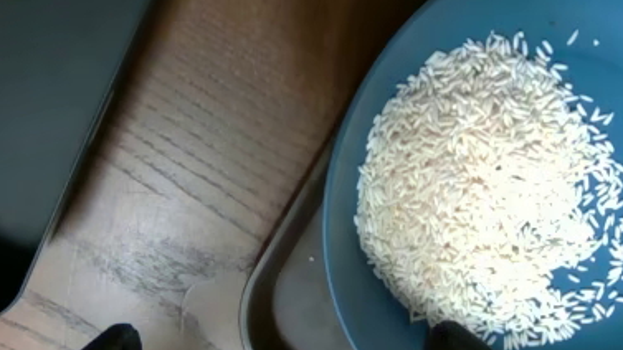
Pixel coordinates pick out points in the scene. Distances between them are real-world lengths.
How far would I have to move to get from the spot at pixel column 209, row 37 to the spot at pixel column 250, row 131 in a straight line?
approx. 42 mm
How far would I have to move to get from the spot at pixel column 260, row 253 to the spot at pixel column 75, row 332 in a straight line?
approx. 94 mm
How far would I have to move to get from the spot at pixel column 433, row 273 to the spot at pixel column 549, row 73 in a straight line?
approx. 96 mm
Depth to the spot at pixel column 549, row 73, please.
approx. 224 mm
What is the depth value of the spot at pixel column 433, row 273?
approx. 236 mm
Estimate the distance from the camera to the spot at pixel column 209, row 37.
approx. 217 mm
